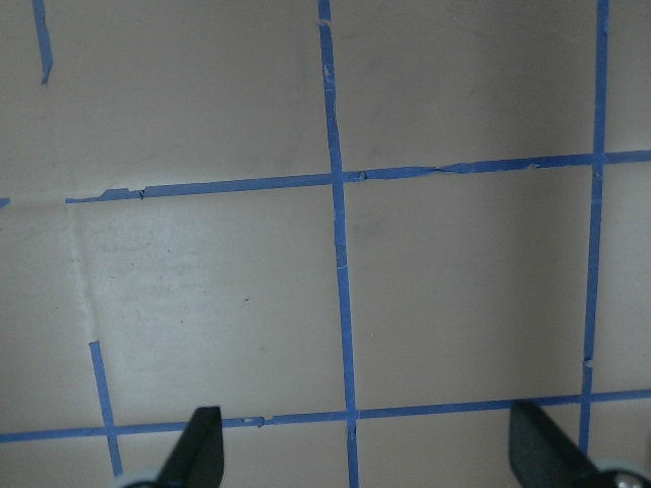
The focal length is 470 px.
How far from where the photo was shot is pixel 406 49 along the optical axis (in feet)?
1.34

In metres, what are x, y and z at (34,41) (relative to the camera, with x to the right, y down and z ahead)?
(-0.254, -0.176, 0.407)

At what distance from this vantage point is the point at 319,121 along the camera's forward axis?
422mm

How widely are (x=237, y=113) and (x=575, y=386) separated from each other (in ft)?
1.39

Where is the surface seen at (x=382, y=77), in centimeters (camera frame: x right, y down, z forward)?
(4.8, -14.6, 41.4)

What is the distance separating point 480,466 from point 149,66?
50.7cm

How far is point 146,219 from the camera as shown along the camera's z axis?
43.9cm

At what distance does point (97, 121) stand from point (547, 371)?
0.49 metres

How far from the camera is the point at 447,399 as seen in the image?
1.570 ft

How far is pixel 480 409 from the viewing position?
48.2cm

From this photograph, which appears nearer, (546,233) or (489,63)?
(489,63)

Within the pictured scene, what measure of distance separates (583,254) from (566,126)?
0.399 ft

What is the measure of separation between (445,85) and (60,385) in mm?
469

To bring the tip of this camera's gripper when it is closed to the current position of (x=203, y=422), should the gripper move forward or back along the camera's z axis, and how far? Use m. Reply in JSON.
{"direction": "back", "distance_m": 0.028}

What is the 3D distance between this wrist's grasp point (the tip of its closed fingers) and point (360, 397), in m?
0.33

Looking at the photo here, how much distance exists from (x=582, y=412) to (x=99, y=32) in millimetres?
583

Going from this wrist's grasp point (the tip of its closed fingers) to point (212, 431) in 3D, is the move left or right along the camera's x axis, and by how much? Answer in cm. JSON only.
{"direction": "left", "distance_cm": 4.4}

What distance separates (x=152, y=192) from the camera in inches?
17.10

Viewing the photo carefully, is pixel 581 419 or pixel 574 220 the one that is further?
pixel 581 419

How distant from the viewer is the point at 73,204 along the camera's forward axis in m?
0.44

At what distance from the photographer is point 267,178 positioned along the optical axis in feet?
1.42

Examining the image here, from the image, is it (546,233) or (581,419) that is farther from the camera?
(581,419)

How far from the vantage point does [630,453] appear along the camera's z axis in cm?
49.2

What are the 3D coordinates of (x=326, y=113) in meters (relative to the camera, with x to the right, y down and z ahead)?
(-0.001, -0.116, 0.420)

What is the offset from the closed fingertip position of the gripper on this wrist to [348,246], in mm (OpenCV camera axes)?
(8, -55, 285)
